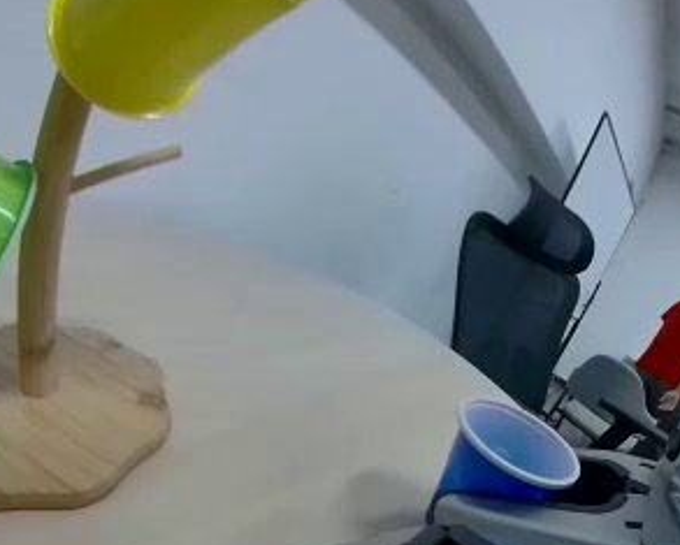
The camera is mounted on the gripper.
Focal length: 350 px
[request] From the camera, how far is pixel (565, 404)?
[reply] 58.0 in.
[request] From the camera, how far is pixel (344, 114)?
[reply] 35.6 in.
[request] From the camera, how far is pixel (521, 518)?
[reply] 4.1 in.
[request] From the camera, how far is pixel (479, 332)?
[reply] 29.2 in.
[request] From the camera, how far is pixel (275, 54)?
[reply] 29.2 in.
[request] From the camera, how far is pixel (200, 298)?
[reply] 16.0 in.
